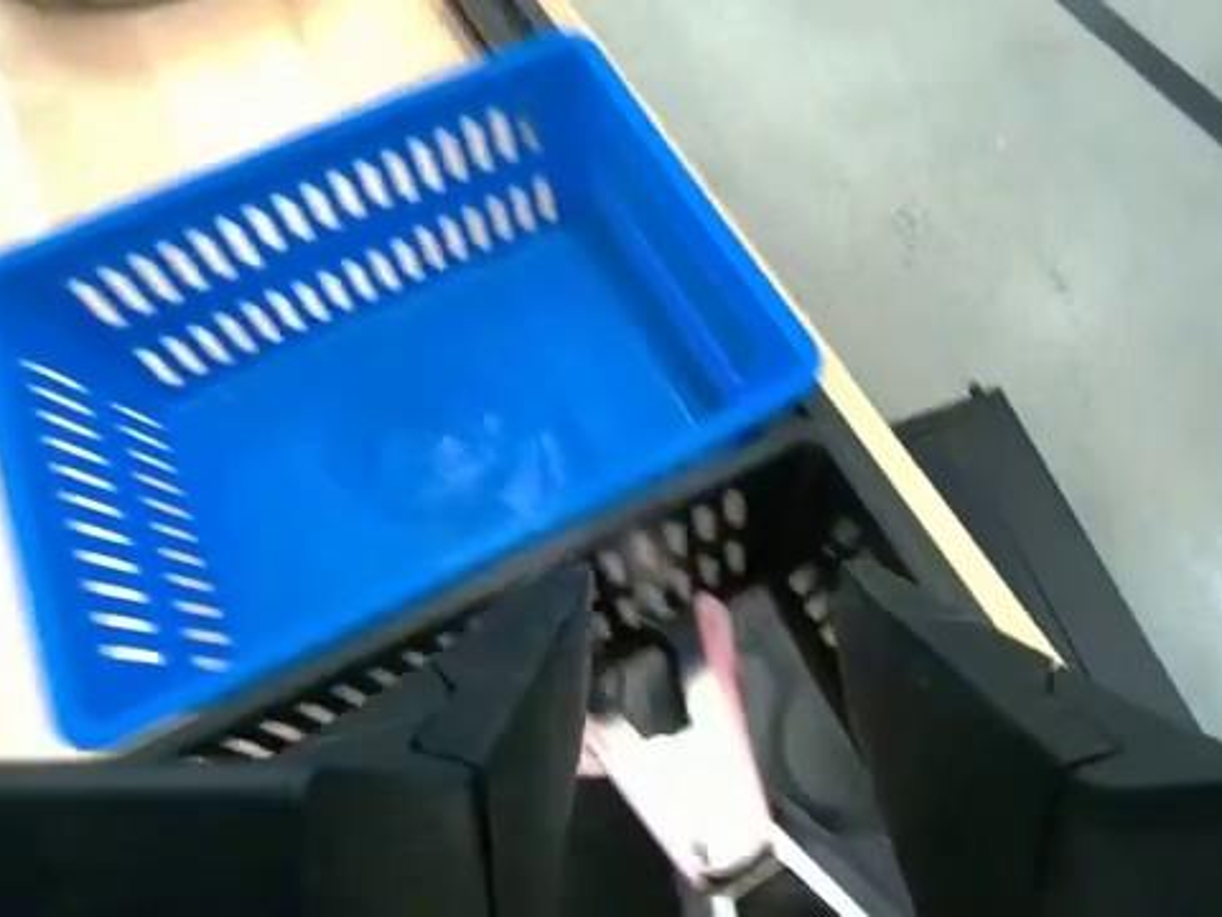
- More than 0.1 m wide: is that true of the blue basket @ (344, 383)? Format: JSON
- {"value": true}
- nearer the camera? the blue basket @ (344, 383) or the black basket @ (711, 533)
Format: JSON
- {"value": "black basket"}
- At what distance from the camera does the stapler remover @ (691, 762) appear, in meters? Format: JSON
- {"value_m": 0.178}
- The stapler remover @ (691, 762) from the black basket @ (711, 533), distance, in meters? Format: JSON
- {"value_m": 0.051}
